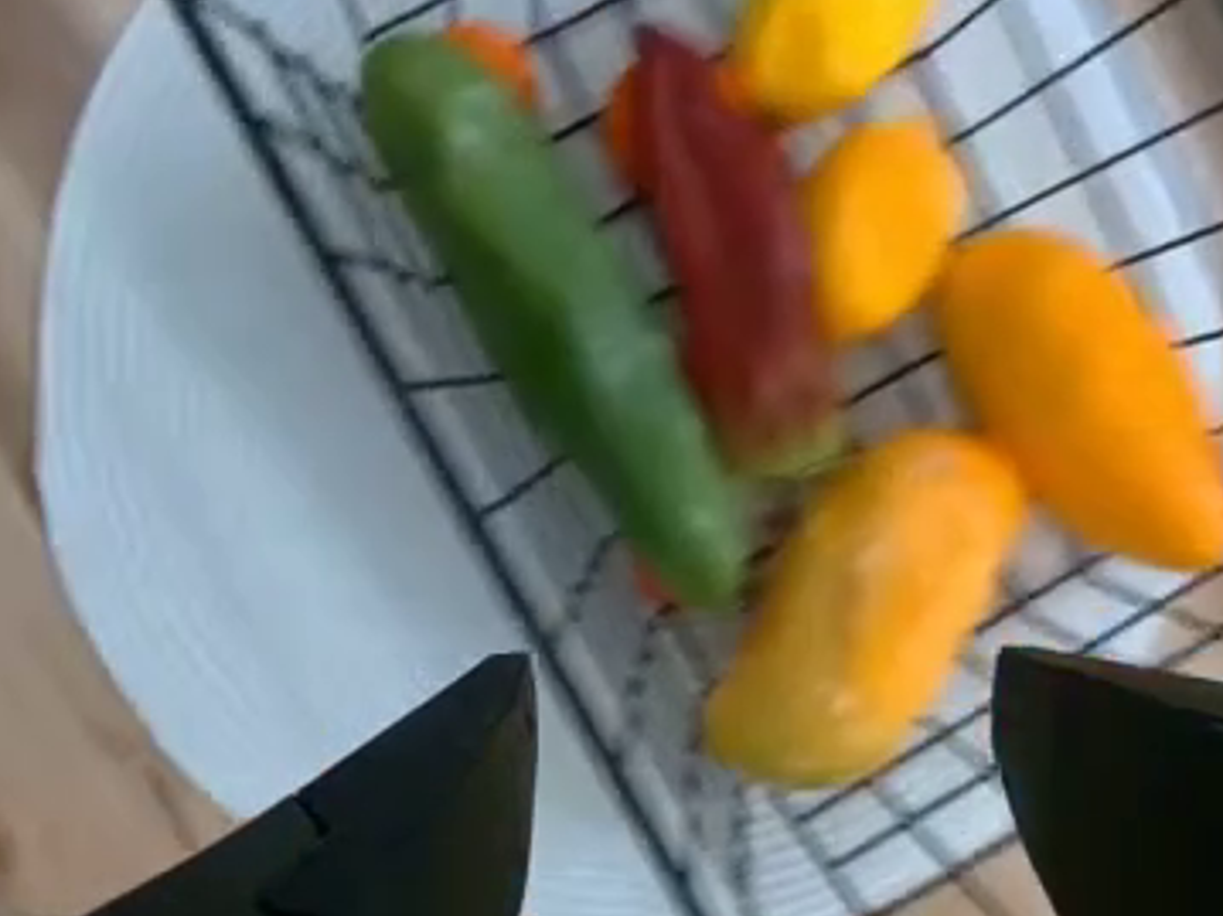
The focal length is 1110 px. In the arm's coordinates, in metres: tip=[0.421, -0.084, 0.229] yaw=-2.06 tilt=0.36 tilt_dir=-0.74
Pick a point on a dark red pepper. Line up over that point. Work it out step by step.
Dark red pepper: at (757, 352)
Spot straight below the gripper: (630, 567)
Gap right in the image ≈ 0.033 m
Gap up in the image ≈ 0.058 m
Image right, in the arm's axes = (cos(yaw), sin(yaw)) = (cos(-2.06), sin(-2.06)) = (-0.470, -0.883)
Image up, in the arm's axes = (-sin(yaw), cos(yaw)) = (0.883, -0.470)
Move = gap right × image right + gap up × image up = 0.033 × (-0.470, -0.883) + 0.058 × (0.883, -0.470) = (0.036, -0.056) m
New position = tip + move = (0.421, -0.084) + (0.036, -0.056) = (0.457, -0.140) m
Length of the move = √(0.036² + (-0.056)²) = 0.067 m
Lined up before moving (within 0.02 m)? 0.067 ≥ 0.02, so no
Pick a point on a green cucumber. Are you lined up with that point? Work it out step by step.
Green cucumber: at (553, 297)
Spot straight below the gripper: (630, 567)
Gap right in the image ≈ -0.021 m
Gap up in the image ≈ 0.070 m
Image right, in the arm's axes = (cos(yaw), sin(yaw)) = (cos(-2.06), sin(-2.06)) = (-0.470, -0.883)
Image up, in the arm's axes = (-sin(yaw), cos(yaw)) = (0.883, -0.470)
Move = gap right × image right + gap up × image up = -0.021 × (-0.470, -0.883) + 0.070 × (0.883, -0.470) = (0.072, -0.014) m
New position = tip + move = (0.421, -0.084) + (0.072, -0.014) = (0.493, -0.098) m
Length of the move = √(0.072² + (-0.014)²) = 0.073 m
Lined up (within 0.02 m)? 0.073 ≥ 0.02, so no
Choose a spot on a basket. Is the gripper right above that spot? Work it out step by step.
Basket: at (1149, 83)
Spot straight below the gripper: (630, 567)
Gap right in the image ≈ 0.176 m
Gap up in the image ≈ 0.159 m
Image right, in the arm's axes = (cos(yaw), sin(yaw)) = (cos(-2.06), sin(-2.06)) = (-0.470, -0.883)
Image up, in the arm's axes = (-sin(yaw), cos(yaw)) = (0.883, -0.470)
Move = gap right × image right + gap up × image up = 0.176 × (-0.470, -0.883) + 0.159 × (0.883, -0.470) = (0.058, -0.230) m
New position = tip + move = (0.421, -0.084) + (0.058, -0.230) = (0.479, -0.314) m
Length of the move = √(0.058² + (-0.230)²) = 0.237 m
Lined up (within 0.02 m)? 0.237 ≥ 0.02, so no
